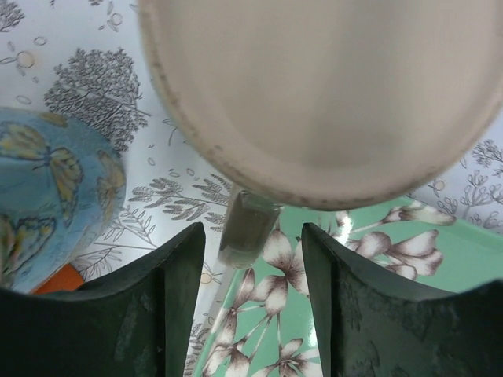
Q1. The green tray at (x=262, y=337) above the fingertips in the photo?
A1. no

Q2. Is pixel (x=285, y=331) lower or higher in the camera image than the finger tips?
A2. lower

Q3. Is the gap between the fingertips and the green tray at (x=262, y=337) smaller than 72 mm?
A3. no

